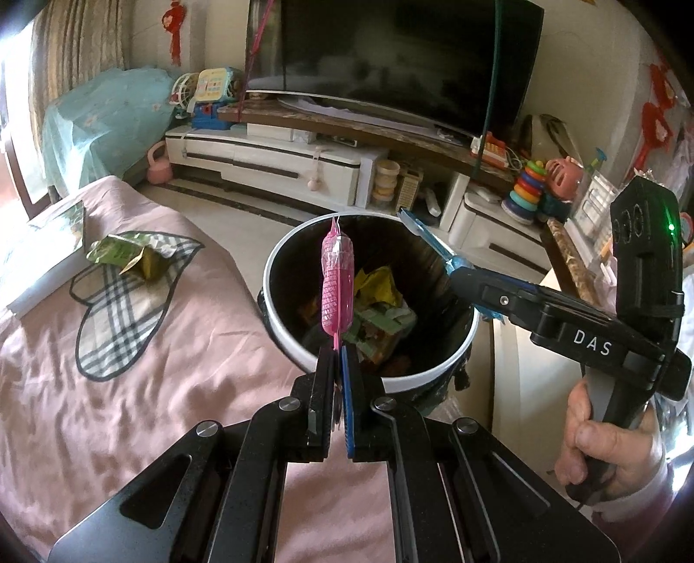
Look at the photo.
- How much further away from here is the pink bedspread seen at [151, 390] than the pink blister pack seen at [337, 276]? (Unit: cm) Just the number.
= 3.2
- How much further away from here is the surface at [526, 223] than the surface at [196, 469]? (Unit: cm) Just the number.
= 72.8
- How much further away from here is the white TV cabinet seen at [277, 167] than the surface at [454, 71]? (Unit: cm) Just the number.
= 36.5
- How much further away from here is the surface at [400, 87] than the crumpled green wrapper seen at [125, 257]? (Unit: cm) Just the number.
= 59.4
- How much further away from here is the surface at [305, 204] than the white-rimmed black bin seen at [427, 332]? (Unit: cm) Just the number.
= 84.0
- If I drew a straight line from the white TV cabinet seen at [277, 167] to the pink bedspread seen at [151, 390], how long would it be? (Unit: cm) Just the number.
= 105.8
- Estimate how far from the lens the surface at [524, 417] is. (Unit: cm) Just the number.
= 49.6
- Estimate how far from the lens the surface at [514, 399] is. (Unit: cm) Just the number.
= 55.6
